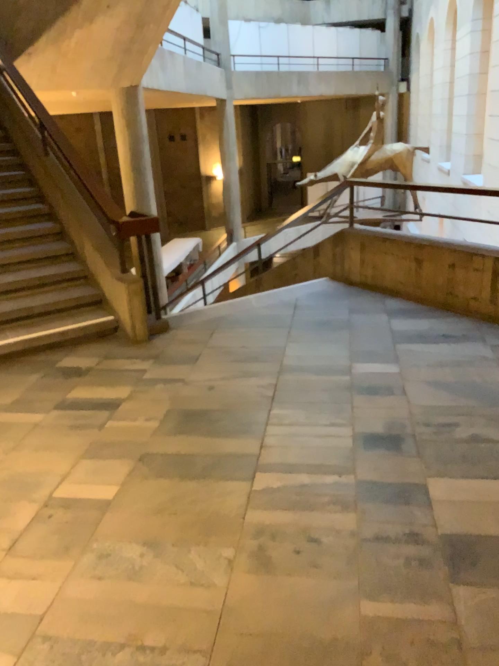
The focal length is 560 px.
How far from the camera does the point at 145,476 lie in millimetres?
2629

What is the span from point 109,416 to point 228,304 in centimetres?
201

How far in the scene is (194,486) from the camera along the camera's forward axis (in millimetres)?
2527

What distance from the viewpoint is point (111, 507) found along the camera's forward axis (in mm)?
2422

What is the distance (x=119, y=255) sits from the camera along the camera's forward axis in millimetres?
4492

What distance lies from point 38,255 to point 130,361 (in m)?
1.64

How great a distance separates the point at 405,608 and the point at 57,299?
144 inches

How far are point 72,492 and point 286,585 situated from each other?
43.9 inches

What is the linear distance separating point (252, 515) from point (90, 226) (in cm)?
316

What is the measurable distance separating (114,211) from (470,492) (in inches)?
129

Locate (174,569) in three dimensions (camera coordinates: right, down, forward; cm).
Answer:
(-27, 90, 206)

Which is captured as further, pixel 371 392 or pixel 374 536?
pixel 371 392

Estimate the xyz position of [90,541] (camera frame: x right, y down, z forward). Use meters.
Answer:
(-0.63, 0.86, 2.23)

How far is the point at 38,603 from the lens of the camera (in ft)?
6.39

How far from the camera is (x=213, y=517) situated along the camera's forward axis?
2.31 meters

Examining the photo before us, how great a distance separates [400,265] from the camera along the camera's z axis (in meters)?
4.88

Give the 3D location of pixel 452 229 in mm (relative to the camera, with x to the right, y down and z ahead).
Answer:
(1613, -765, 4418)

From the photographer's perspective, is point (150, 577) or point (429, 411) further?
point (429, 411)

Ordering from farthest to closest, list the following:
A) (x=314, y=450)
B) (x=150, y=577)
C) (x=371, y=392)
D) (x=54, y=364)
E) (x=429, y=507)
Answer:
(x=54, y=364) > (x=371, y=392) > (x=314, y=450) > (x=429, y=507) > (x=150, y=577)

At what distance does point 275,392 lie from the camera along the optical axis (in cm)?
336

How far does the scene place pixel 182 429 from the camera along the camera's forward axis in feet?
9.92

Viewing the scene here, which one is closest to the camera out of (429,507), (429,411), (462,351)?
(429,507)
